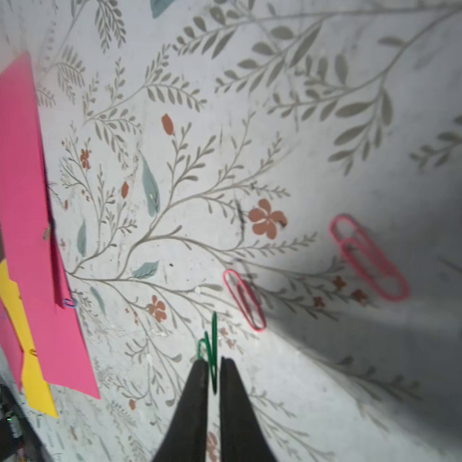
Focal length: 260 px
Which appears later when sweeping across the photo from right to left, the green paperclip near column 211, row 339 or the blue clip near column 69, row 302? The blue clip
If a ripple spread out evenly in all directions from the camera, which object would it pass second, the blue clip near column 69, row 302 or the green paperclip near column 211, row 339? The blue clip
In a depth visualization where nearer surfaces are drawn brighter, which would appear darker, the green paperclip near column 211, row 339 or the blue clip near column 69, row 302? The blue clip
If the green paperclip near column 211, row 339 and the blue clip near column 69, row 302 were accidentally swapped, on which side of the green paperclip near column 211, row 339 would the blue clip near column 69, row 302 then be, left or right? Right
